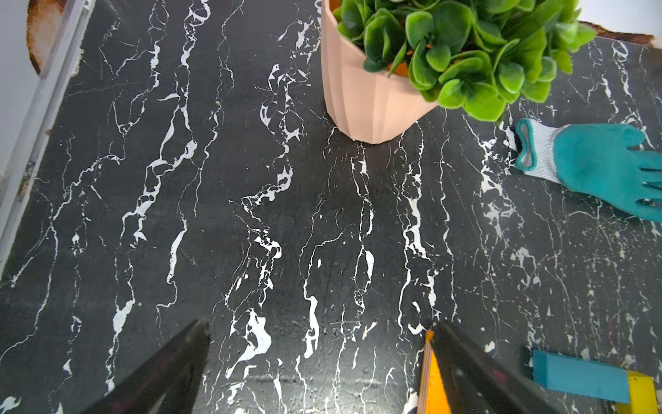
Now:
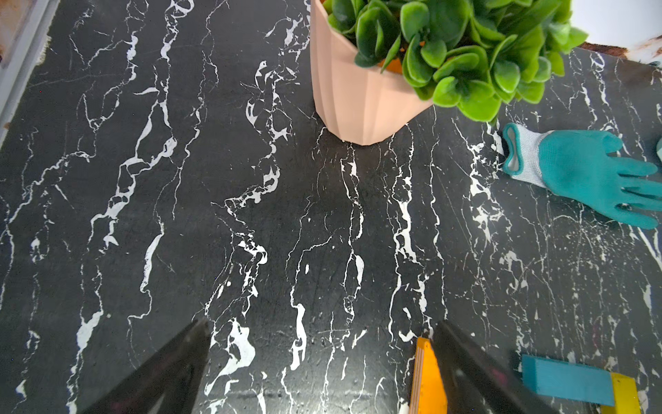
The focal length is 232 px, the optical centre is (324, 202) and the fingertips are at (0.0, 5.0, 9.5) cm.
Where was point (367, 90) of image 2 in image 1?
[375, 93]
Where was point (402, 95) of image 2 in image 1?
[410, 97]
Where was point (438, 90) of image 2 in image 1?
[443, 93]
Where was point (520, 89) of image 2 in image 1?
[525, 89]
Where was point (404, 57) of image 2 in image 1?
[410, 61]
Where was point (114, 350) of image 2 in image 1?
[145, 334]
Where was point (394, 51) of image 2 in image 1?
[401, 55]
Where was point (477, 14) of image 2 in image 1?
[480, 19]
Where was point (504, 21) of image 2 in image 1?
[508, 24]
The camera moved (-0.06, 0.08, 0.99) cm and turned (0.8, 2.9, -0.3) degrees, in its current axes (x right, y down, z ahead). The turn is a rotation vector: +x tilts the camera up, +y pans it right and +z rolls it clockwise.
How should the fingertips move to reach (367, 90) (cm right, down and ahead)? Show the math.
In image 1: (375, 93)
Lens distortion: small
With the camera's turn undone = (375, 93) rotated by (-0.8, -2.9, 0.3) degrees = (363, 98)
Shift in y = 98 − 90 = 8 px, too small to triangulate
Estimated depth ≈ 16.4 cm
Right of the camera ≈ 3.0 cm
Down from the camera ≈ -7.4 cm
Offset = (right, down, depth) − fingertips = (3.0, -7.4, 16.4) − (0.0, 5.0, 9.5) = (3.0, -12.4, 6.9) cm
Would the fingertips close on that exact spot? no
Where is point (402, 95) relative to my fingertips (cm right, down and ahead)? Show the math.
In image 1: (410, 97)
Lens distortion: small
With the camera's turn undone = (410, 97) rotated by (-0.8, -2.9, 0.3) degrees = (397, 103)
Shift in y = 103 − 95 = 8 px, too small to triangulate
Estimated depth ≈ 15.9 cm
Right of the camera ≈ 5.4 cm
Down from the camera ≈ -6.9 cm
Offset = (right, down, depth) − fingertips = (5.4, -6.9, 15.9) − (0.0, 5.0, 9.5) = (5.4, -11.9, 6.4) cm
Would the fingertips close on that exact spot? no
